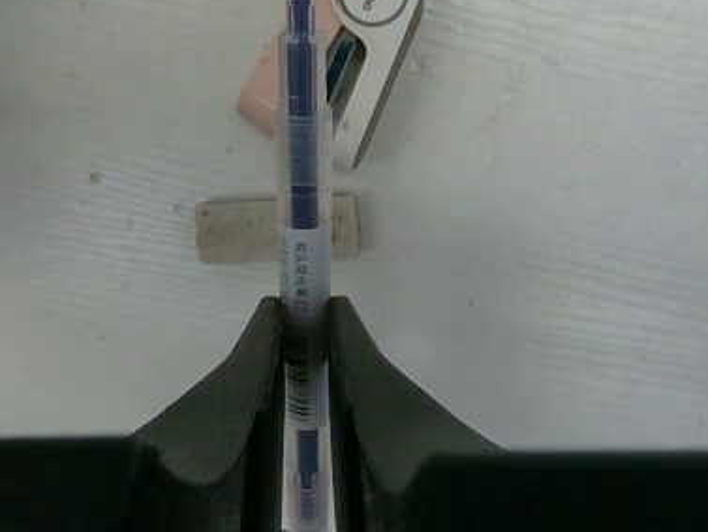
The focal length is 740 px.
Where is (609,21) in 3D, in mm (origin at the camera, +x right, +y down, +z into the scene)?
(79, -76, 228)

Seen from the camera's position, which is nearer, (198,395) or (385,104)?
(198,395)

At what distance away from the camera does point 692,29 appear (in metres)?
0.226

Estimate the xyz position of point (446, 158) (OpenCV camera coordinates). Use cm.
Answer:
(3.0, -3.5, 24.2)

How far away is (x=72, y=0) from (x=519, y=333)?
190 millimetres

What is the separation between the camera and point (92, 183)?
0.839 feet

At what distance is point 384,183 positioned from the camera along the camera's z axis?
0.805 ft

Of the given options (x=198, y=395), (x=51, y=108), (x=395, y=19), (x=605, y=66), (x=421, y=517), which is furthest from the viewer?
(x=51, y=108)

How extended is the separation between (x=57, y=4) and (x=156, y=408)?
0.485 ft

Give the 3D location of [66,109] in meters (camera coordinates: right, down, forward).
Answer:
(-0.101, -0.055, 0.252)

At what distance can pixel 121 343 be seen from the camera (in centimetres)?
26.7

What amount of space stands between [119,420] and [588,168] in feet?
0.614

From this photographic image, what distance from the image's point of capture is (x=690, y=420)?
0.251m

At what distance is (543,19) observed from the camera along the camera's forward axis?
230 millimetres

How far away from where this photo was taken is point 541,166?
23.9 centimetres

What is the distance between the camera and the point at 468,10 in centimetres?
23.2

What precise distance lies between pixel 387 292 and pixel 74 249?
0.113m

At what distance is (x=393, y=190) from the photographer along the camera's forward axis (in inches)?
9.67

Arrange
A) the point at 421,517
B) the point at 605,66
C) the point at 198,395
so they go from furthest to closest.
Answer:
the point at 605,66 > the point at 198,395 > the point at 421,517

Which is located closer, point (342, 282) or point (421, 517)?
point (421, 517)

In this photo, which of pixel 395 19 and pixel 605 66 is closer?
pixel 395 19

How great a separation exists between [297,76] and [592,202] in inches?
5.87
